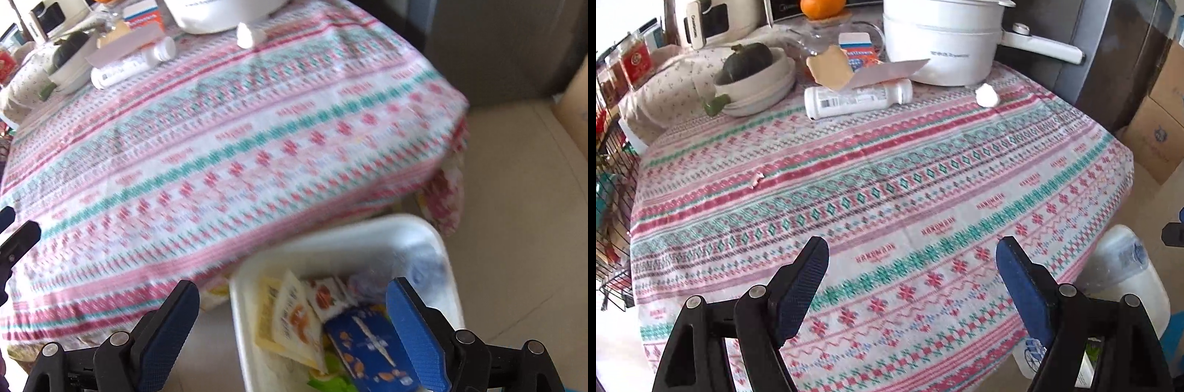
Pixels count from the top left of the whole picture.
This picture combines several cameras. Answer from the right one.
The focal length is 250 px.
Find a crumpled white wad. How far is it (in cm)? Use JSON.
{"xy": [987, 94], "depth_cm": 38.2}
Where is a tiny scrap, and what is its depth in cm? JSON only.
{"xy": [756, 179], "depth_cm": 27.5}
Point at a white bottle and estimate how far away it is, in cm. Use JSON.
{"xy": [856, 100], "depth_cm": 34.1}
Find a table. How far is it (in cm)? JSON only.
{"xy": [881, 184], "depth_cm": 28.2}
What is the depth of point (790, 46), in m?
0.40
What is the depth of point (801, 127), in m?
0.34
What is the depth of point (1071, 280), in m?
0.21
